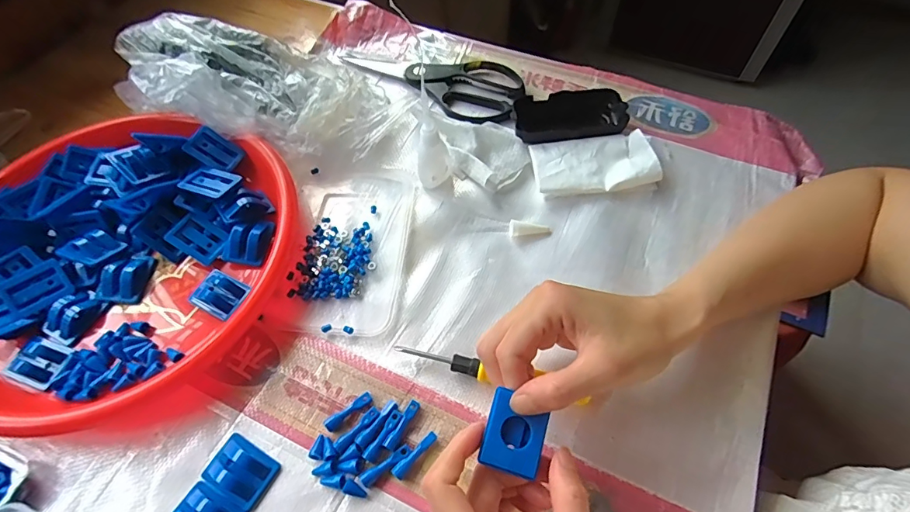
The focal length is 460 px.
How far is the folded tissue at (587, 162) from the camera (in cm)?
43.5
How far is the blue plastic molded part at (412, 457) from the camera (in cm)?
31.8
